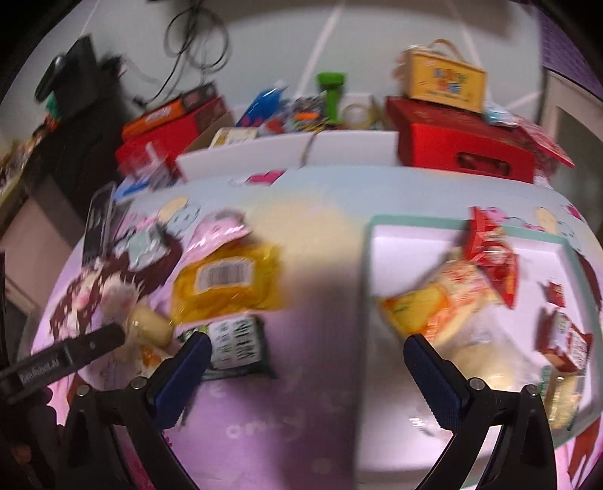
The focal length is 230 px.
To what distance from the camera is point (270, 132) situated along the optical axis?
0.468m

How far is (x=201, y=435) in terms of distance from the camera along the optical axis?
0.134m

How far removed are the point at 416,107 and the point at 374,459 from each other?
1.936ft

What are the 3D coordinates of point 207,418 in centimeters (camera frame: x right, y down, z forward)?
(-7.8, 12.1, 14.3)

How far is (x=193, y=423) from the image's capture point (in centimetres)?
14.0

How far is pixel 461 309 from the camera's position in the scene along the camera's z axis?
0.452ft

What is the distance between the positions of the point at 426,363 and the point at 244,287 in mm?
134

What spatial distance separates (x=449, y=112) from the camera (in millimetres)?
370

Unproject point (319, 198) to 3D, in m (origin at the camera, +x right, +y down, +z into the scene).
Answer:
(0.017, -0.084, 0.279)

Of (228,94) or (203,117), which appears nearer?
(203,117)

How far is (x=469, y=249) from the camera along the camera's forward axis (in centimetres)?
16.6

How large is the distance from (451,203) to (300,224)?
0.652 feet

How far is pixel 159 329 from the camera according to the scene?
0.177m

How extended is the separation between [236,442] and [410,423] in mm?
127

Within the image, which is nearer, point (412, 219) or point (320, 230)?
point (412, 219)

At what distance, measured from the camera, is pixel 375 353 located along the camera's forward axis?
6.33 inches

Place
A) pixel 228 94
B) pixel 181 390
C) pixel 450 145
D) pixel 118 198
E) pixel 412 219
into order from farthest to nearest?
pixel 228 94, pixel 118 198, pixel 450 145, pixel 412 219, pixel 181 390
